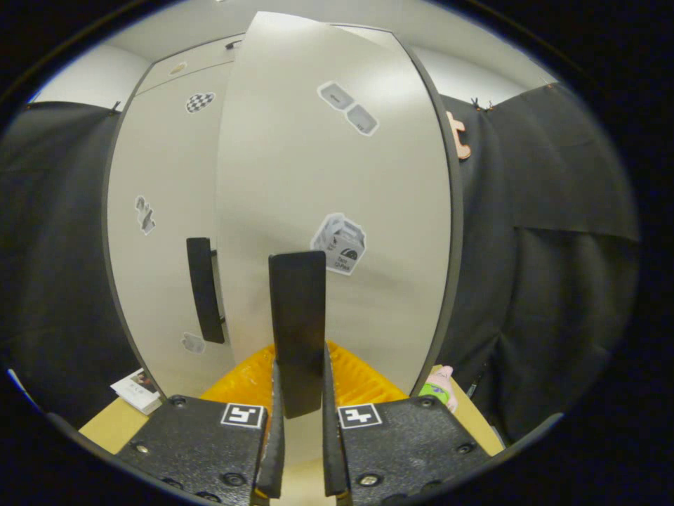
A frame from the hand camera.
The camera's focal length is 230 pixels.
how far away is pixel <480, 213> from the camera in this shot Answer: 68.8 centimeters
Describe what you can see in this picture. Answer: A wide fisheye view shows a pale two-door cabinet with dark handles and several stickers on its doors. It stands on a light wood-coloured surface, with black curtains hanging on both sides. Part of a black gripper with orange parts reaches in from the bottom.
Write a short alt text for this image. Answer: Fisheye view of a gripper at the handle of a pale cabinet decorated with stickers.
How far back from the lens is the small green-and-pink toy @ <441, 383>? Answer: 40.0 centimeters
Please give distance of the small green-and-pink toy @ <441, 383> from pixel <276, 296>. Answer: 51.0 centimeters
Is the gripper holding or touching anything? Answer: It appears to have its fingers around the lower part of a dark handle on the cabinet's right door.
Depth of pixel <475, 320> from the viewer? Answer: 77.4 centimeters
